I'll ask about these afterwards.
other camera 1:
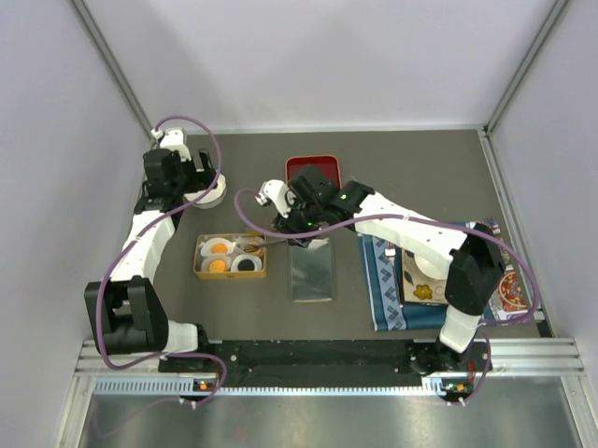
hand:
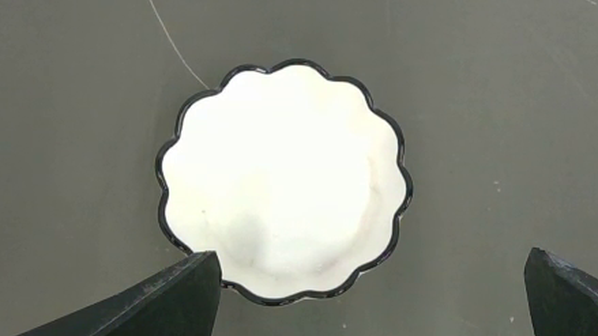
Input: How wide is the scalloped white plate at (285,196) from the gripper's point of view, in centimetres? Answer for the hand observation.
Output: 13.5
